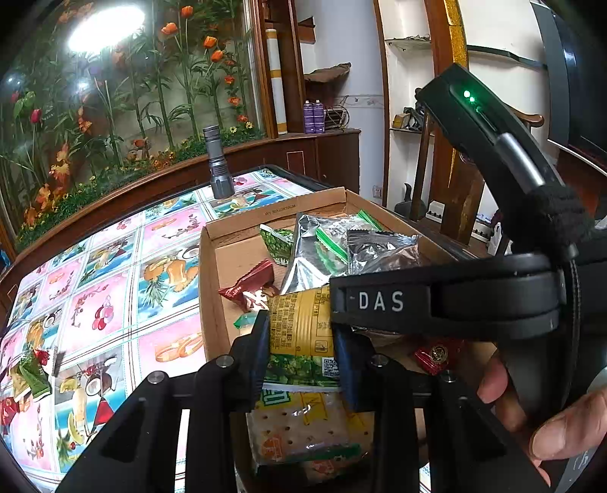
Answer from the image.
1. Depth order question: does the yellow-and-green printed snack packet seen at <301, 325> come after the spot at <189, 284> going away from the camera?
No
2. Between the spot at <103, 243> and the spot at <266, 282>, which is nearer the lens?
The spot at <266, 282> is nearer.
3. Estimate the true distance between the spot at <131, 127> and the yellow-and-green printed snack packet seen at <301, 325>.
Estimated: 52.8 inches.
